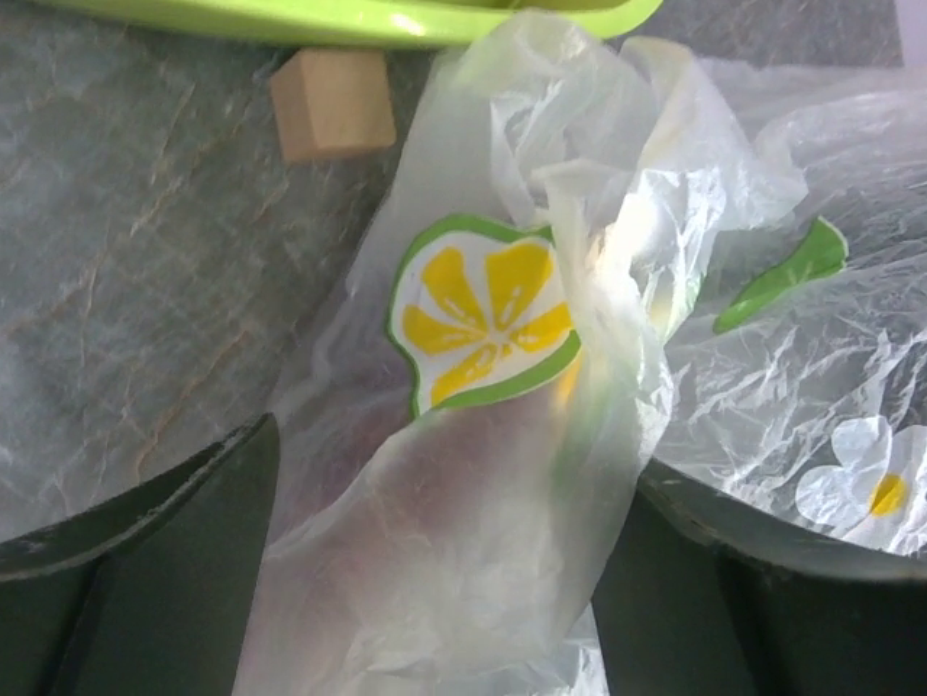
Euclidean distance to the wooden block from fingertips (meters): 0.117
